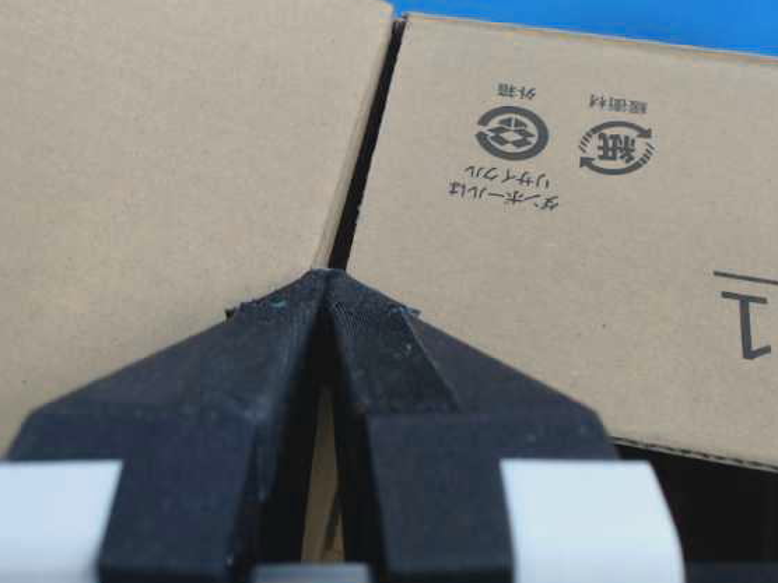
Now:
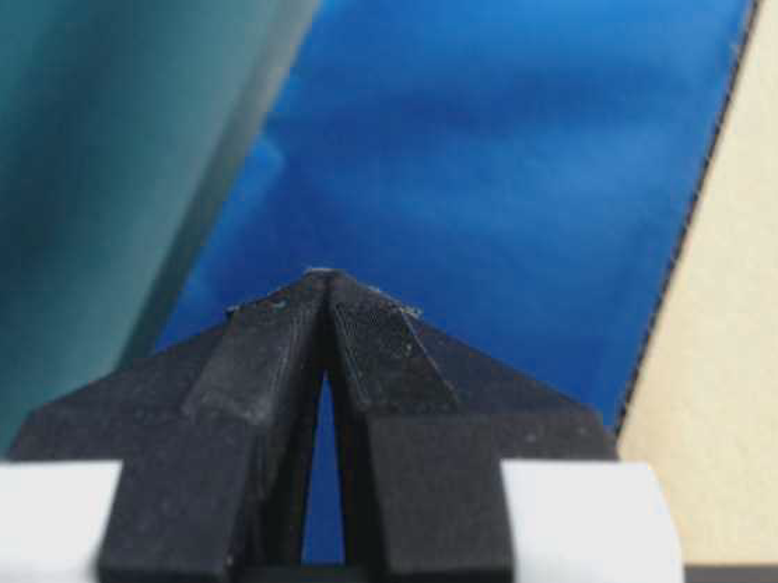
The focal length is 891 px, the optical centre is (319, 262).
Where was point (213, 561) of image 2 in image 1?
on the gripper
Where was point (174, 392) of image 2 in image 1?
on the gripper
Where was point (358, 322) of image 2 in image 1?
on the gripper
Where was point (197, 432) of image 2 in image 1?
on the gripper
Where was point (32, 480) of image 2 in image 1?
on the gripper
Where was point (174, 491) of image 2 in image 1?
on the gripper
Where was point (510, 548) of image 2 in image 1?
on the gripper
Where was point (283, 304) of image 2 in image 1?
on the gripper
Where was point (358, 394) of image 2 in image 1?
on the gripper
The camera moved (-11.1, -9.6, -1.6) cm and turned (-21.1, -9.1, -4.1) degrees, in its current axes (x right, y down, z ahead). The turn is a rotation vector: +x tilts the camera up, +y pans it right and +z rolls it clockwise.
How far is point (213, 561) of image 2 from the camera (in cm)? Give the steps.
Match in image 1: it moves with the camera, so can't triangulate
Depth by eye ≈ 6.3 cm
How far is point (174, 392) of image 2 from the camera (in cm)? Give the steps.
Match in image 1: it moves with the camera, so can't triangulate
Depth by eye ≈ 8.7 cm
